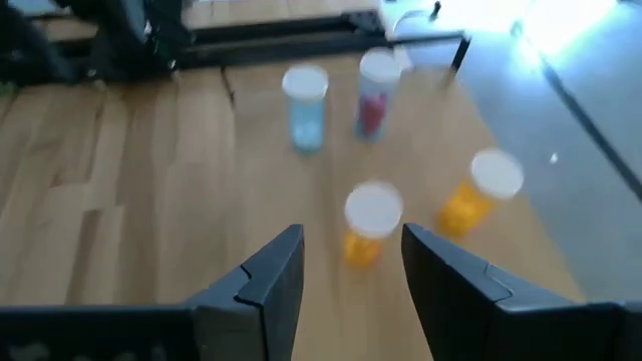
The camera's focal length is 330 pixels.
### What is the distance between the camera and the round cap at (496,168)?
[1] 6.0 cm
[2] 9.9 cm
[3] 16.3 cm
3

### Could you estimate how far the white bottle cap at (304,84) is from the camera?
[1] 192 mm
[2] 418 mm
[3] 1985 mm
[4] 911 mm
1

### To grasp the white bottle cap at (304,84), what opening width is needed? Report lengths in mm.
27 mm

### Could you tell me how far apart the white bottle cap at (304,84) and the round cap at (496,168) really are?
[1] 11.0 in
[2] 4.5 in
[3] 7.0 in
2

